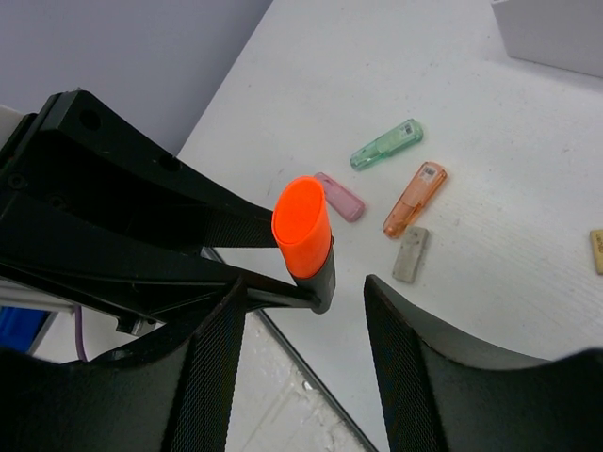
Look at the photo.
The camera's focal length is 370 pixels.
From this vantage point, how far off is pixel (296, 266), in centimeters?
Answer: 13.1
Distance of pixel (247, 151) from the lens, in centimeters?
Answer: 56.4
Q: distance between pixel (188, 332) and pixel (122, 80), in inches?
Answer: 25.7
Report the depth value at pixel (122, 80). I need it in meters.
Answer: 0.609
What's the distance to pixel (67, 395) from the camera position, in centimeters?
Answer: 4.5
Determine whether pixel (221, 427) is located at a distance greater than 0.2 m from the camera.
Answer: No.
